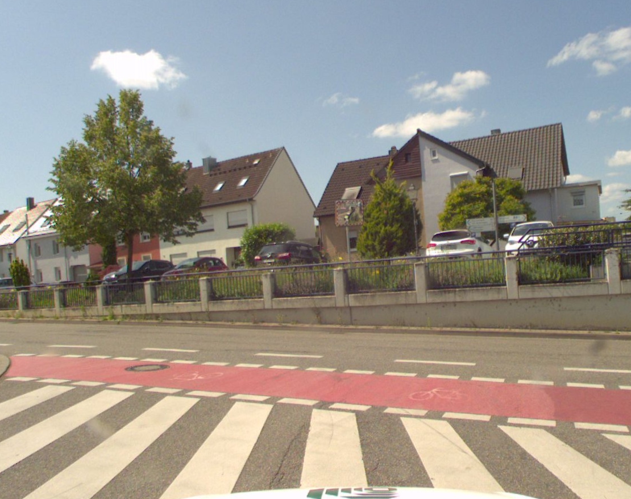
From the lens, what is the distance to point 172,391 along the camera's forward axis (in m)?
7.64

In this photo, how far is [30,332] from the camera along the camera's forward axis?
713 inches

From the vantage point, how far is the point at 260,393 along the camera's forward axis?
7.38 meters

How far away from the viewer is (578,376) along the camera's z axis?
8244 mm

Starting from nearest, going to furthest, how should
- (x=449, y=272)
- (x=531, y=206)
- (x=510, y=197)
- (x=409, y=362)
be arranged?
(x=409, y=362) < (x=449, y=272) < (x=510, y=197) < (x=531, y=206)

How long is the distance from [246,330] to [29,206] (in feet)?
216

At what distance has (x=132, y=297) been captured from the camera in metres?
21.4

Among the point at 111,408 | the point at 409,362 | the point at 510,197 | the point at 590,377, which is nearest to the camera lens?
the point at 111,408

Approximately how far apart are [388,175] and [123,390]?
92.0 feet

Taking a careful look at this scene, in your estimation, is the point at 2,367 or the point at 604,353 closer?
the point at 2,367

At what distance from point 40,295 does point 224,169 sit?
26698mm

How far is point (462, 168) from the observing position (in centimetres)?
3542

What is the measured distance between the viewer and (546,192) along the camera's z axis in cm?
3294

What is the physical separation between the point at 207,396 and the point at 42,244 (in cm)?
6243

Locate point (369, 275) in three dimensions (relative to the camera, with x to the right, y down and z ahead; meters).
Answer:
(1.76, 0.84, 17.33)

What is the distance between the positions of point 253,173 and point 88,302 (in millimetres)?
26942

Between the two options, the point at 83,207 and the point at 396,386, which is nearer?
the point at 396,386

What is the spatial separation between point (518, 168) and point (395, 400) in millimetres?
30949

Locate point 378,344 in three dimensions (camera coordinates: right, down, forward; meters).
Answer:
(1.51, 2.18, 12.64)

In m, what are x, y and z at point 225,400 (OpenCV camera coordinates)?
(-1.12, 1.89, 6.96)

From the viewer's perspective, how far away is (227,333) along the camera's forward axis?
15703mm

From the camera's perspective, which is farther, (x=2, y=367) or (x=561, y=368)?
(x=2, y=367)

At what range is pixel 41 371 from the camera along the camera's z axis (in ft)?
31.3
